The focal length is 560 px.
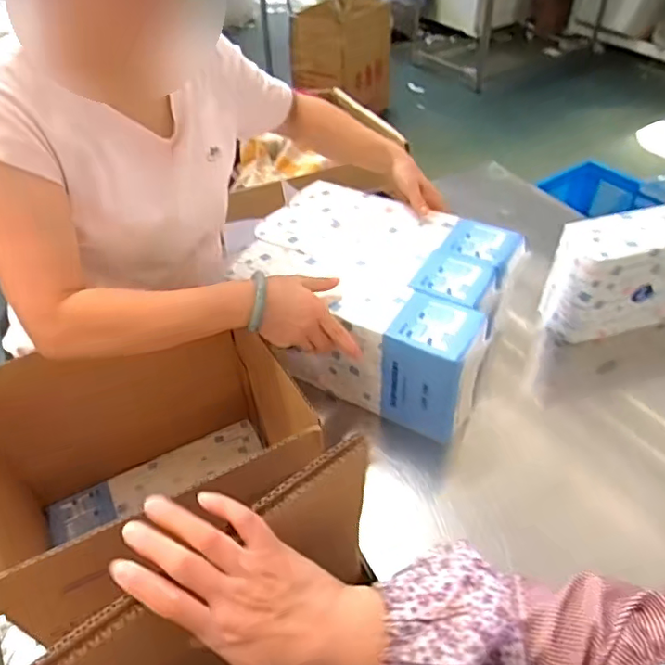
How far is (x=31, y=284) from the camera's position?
1.844 ft

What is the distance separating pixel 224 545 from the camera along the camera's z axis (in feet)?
1.150

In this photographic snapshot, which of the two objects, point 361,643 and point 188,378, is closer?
point 361,643

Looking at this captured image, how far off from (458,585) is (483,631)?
0.095ft

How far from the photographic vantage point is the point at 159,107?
64.0 centimetres

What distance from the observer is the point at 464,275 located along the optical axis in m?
0.695

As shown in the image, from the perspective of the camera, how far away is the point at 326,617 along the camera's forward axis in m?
0.347

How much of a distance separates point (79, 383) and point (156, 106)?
481mm

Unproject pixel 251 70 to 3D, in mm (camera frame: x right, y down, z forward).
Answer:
(-111, -359, 759)

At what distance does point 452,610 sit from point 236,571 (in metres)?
0.137

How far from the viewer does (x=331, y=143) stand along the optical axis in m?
0.846

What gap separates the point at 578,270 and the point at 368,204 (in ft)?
0.979

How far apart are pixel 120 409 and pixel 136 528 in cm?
62.0

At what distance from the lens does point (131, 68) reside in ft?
1.916

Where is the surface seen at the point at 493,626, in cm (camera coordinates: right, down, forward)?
(9.7, 17.6, 33.7)

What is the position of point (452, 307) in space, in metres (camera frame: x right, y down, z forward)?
(0.141, -0.030, 0.661)

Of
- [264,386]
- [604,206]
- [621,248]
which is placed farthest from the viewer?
[604,206]

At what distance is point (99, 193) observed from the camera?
584mm

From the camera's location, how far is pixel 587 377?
3.026ft

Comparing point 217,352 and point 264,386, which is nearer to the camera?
point 264,386

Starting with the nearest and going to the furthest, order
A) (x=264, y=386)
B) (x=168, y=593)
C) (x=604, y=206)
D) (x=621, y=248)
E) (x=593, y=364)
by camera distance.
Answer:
(x=168, y=593) < (x=621, y=248) < (x=264, y=386) < (x=593, y=364) < (x=604, y=206)

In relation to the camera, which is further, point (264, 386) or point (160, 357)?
point (160, 357)

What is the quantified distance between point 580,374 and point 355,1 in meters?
2.246
